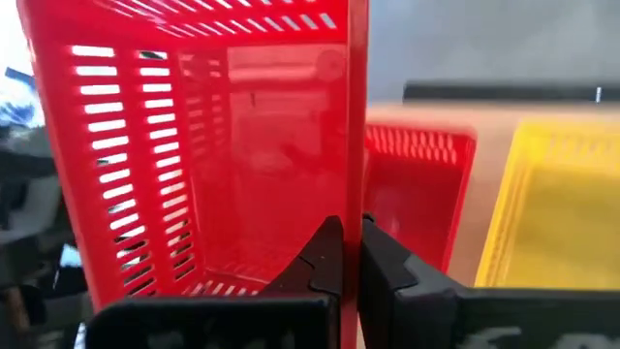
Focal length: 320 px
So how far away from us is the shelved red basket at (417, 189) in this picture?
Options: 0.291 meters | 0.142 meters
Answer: 0.291 meters
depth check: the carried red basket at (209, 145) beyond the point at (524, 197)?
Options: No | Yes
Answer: No
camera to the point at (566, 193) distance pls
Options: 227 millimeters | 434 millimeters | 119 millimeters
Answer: 227 millimeters
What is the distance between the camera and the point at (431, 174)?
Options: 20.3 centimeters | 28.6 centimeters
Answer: 28.6 centimeters
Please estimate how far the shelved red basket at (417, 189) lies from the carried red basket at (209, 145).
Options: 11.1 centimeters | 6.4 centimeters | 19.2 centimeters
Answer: 19.2 centimeters
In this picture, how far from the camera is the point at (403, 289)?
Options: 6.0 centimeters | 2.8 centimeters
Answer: 6.0 centimeters
